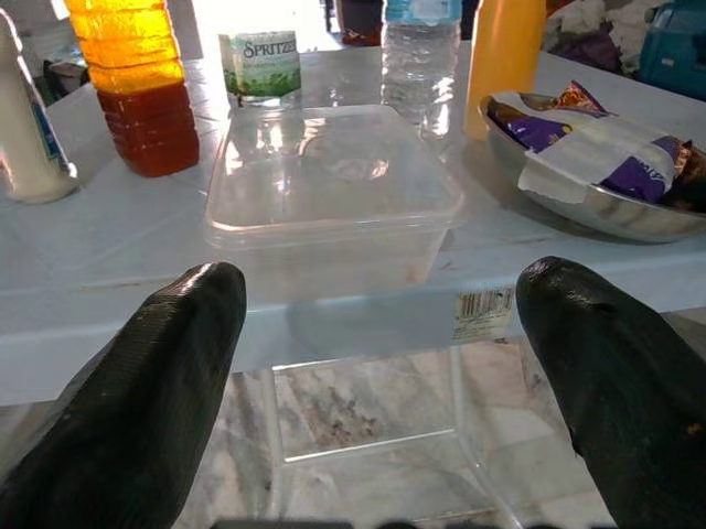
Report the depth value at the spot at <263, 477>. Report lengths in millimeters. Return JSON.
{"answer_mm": 919}
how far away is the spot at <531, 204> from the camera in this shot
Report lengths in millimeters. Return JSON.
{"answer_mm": 295}
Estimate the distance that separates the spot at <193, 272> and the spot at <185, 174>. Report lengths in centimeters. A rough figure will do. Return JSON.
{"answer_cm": 30}
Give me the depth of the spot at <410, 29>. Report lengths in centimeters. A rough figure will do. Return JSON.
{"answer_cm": 36}
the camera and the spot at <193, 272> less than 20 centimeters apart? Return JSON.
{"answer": true}
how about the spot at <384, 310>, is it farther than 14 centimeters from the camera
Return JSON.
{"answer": true}
